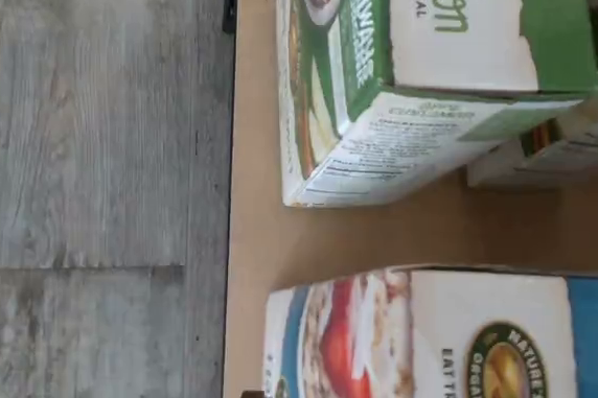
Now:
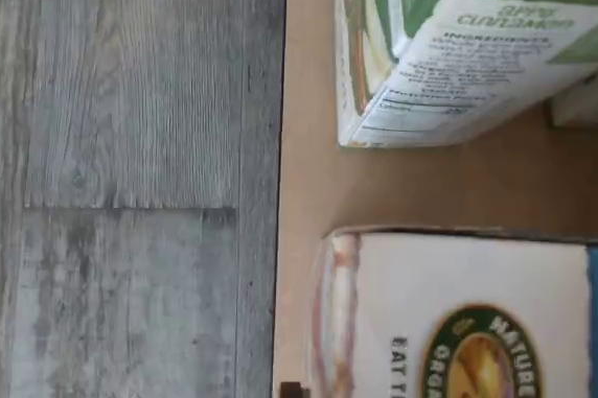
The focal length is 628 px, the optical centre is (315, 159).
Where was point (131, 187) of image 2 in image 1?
[80, 247]
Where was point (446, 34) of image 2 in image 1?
[381, 120]
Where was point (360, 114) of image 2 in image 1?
[305, 179]
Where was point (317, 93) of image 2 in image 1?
[263, 158]
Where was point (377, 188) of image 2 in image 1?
[318, 244]
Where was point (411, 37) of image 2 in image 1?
[353, 121]
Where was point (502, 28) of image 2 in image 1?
[422, 117]
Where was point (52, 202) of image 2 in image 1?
[2, 263]
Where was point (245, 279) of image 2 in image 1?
[191, 334]
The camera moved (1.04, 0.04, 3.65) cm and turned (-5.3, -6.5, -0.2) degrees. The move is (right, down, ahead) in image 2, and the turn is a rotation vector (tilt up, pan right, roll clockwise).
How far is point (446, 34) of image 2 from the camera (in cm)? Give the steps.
In image 1: (381, 120)
Lens distortion: small
Corrected for the turn = (381, 120) rotated by (5.3, 6.5, 0.2) degrees = (456, 60)
Disparity in y = 60 - 34 = 26 px
Pixels from centre = 60 - 159 = -99 px
Depth = (focal length × move down - pixels from centre × move ahead) / disparity = (628 × 0.04 - (-99) × 3.65) / 26 = (25.12 - (-361.35)) / 26 = 386.47 / 26 = 14.9 cm
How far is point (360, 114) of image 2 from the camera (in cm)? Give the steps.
In image 1: (305, 179)
Lens distortion: small
Corrected for the turn = (305, 179) rotated by (5.3, 6.5, 0.2) degrees = (377, 121)
Disparity in x = 377 - 360 = 17 px
Pixels from centre = 377 - 315 = 62 px
Depth = (focal length × move right - pixels from centre × move ahead) / disparity = (628 × 1.04 - 62 × 3.65) / 17 = (653.12 - 226.3) / 17 = 426.82 / 17 = 25.1 cm
